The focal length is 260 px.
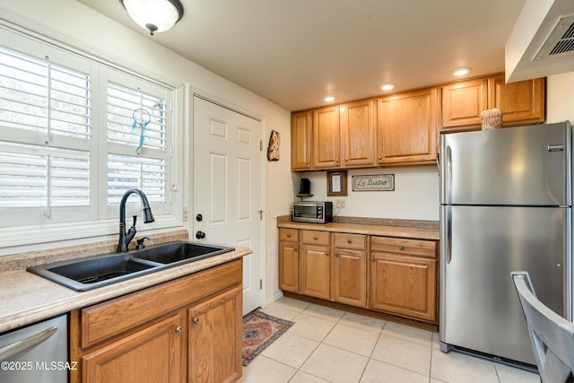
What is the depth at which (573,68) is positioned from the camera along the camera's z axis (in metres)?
1.51

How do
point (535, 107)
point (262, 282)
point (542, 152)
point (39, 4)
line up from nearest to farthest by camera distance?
point (39, 4) < point (542, 152) < point (535, 107) < point (262, 282)

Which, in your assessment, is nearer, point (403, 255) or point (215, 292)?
point (215, 292)

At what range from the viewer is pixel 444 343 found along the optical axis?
6.89ft

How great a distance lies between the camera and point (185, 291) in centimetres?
132

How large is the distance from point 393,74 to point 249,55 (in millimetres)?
1290

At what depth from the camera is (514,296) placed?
1.84m

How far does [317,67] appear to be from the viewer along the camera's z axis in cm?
227

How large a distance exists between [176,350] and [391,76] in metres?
2.62

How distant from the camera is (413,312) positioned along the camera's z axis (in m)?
2.43

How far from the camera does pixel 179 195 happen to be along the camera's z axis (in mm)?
2043

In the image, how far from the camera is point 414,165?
2.83 meters

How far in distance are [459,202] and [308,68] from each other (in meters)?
1.62

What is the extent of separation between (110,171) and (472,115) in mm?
2938

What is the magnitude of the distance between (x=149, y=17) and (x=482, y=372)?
309 centimetres

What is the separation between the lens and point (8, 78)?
1.26 meters

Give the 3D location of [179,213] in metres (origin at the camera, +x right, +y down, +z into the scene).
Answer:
(-0.82, 0.17, 2.03)

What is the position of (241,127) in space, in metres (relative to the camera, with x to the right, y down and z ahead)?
(-0.46, -0.64, 2.66)

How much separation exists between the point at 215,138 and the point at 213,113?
0.22 metres

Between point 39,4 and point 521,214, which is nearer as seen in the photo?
point 39,4

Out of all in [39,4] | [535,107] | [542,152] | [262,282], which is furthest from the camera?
[262,282]

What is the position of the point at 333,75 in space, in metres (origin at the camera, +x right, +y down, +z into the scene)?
(0.42, -1.06, 2.42)

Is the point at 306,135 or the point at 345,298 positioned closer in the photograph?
the point at 345,298
